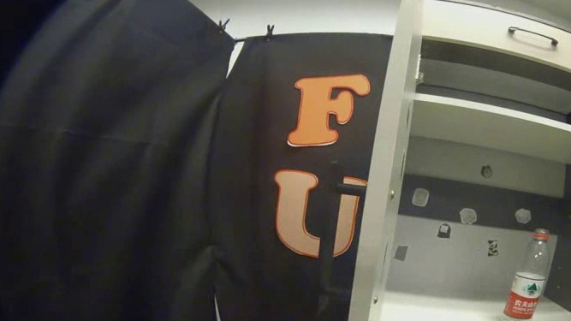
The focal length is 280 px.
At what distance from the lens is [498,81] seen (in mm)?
499

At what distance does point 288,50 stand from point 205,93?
1.363 ft

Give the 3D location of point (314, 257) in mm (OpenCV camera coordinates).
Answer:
(83, 357, 845)

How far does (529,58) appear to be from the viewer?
352 mm

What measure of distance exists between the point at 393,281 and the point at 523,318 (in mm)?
368

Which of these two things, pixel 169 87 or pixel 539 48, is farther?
pixel 169 87

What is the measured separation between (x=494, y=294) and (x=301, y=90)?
3.333 feet

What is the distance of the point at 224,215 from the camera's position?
37.82 inches

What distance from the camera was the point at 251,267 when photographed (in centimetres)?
91.5

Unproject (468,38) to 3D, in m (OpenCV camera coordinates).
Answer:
(0.321, -0.299, 0.406)

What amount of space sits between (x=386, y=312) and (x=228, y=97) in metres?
1.045

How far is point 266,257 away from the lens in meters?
0.912

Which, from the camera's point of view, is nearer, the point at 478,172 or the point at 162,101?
the point at 478,172

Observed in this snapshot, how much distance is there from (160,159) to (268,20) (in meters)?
0.977

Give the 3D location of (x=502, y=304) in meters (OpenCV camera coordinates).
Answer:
(0.484, 0.379, 0.400)

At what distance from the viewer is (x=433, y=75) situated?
1.967 feet

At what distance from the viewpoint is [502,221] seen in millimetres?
512

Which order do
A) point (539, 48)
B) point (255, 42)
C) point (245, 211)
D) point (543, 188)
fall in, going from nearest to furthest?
point (539, 48)
point (543, 188)
point (245, 211)
point (255, 42)

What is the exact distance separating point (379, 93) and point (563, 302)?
93.7 cm

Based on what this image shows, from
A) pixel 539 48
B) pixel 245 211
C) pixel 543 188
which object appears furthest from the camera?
pixel 245 211

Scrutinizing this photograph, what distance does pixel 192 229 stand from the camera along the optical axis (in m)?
0.884

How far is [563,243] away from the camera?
1.266 feet

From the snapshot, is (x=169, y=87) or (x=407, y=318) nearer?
(x=407, y=318)
